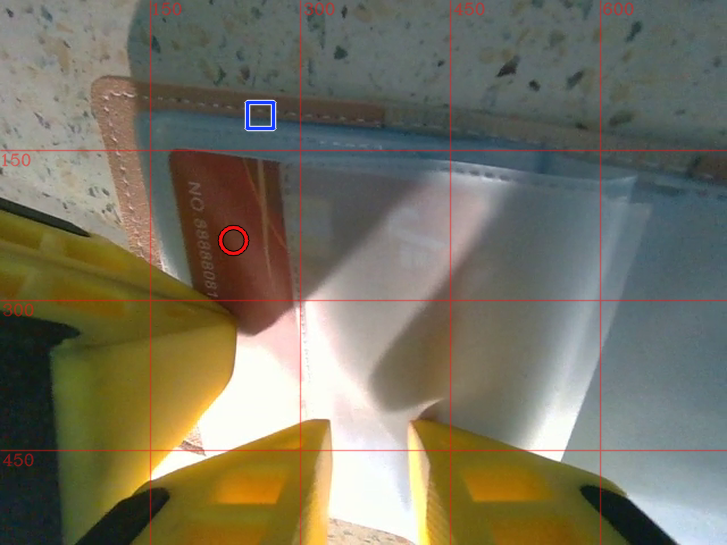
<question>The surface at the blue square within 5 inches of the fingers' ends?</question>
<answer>yes</answer>
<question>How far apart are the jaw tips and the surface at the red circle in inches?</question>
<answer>2.0 inches</answer>
